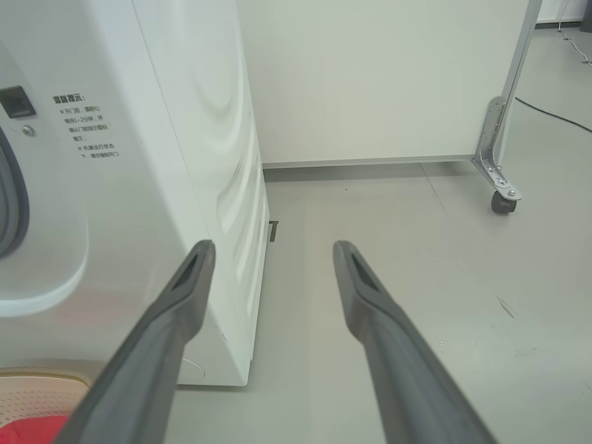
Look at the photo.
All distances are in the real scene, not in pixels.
the spot at pixel (374, 306)–the spot at pixel (293, 111) distance: 831 mm
the spot at pixel (353, 190) → the spot at pixel (303, 124) length: 252 mm
lens-to-spot at pixel (303, 124) distance: 871 mm
camera range to the spot at pixel (591, 138): 1141 mm
